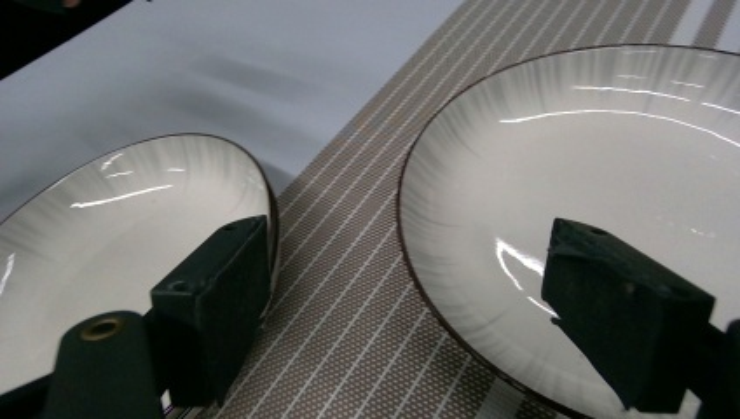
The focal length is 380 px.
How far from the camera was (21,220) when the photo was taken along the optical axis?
21.2cm

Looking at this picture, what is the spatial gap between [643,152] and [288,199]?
0.189 meters

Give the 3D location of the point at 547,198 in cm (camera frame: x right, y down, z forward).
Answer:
(8.7, -0.5, 18.5)

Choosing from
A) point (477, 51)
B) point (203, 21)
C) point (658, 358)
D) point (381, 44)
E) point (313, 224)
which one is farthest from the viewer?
point (203, 21)

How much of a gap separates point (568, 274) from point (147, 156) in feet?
0.758

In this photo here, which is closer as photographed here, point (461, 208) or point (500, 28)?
point (461, 208)

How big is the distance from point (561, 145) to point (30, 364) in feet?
0.947

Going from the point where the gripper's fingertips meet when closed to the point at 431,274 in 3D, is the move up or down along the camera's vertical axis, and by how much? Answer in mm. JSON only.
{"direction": "down", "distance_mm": 20}

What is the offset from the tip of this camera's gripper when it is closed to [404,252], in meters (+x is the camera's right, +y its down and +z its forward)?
(0.005, 0.010, 0.037)

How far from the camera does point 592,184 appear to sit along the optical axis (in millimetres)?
183

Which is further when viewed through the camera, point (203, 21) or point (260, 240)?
point (203, 21)

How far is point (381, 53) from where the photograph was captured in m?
0.295

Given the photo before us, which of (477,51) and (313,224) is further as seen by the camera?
(477,51)

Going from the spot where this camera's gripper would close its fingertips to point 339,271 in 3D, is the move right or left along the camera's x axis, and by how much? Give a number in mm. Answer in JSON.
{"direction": "left", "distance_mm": 24}

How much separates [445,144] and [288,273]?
0.104 m

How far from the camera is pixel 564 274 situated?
0.275 ft

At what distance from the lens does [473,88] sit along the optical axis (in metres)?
0.196

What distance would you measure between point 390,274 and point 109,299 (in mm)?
149

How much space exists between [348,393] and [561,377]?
3.19 inches

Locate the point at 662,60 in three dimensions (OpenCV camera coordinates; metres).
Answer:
(0.142, -0.072, 0.183)

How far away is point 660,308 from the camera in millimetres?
61

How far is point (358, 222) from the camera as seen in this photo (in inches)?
8.04

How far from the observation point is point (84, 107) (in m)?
0.366

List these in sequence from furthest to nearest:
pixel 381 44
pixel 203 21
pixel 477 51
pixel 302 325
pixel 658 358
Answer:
pixel 203 21, pixel 381 44, pixel 477 51, pixel 302 325, pixel 658 358

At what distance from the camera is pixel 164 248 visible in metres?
0.209

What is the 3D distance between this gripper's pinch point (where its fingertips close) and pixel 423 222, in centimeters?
5.9

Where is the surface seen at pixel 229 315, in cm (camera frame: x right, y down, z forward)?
(-2.6, 2.0, 7.1)
